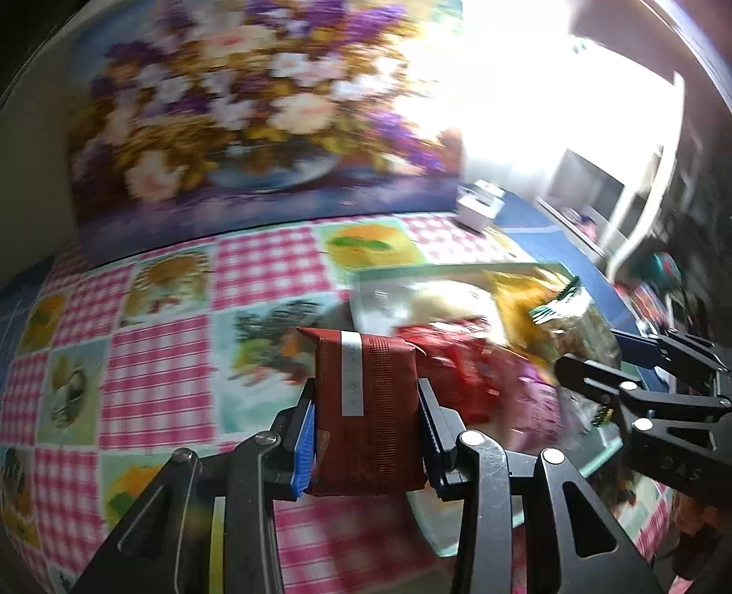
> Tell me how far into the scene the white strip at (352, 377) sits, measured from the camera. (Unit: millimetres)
108 millimetres
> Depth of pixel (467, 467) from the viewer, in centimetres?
7.1 centimetres
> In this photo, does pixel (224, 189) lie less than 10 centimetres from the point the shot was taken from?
no
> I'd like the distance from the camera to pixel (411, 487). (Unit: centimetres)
9.0 centimetres
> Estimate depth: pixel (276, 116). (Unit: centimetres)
26.7 centimetres
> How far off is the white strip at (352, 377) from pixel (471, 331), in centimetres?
11.8 centimetres
